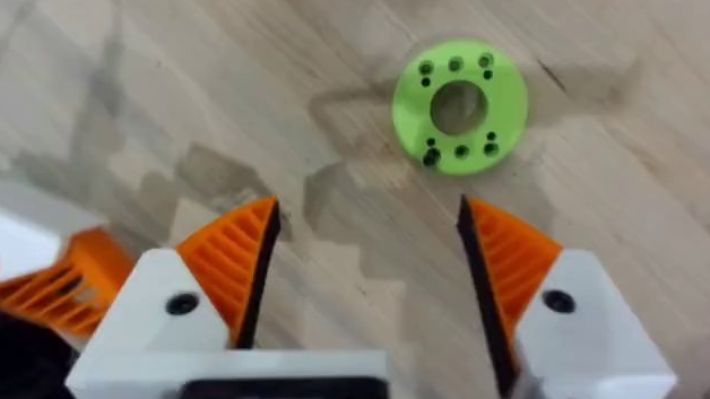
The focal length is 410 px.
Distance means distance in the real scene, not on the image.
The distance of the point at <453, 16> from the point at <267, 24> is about 13 cm.
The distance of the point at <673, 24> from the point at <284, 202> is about 29 cm.
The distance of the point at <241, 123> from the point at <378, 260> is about 15 cm.
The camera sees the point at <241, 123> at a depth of 32 cm.
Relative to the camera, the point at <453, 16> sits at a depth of 28 cm.
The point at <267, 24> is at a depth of 30 cm.
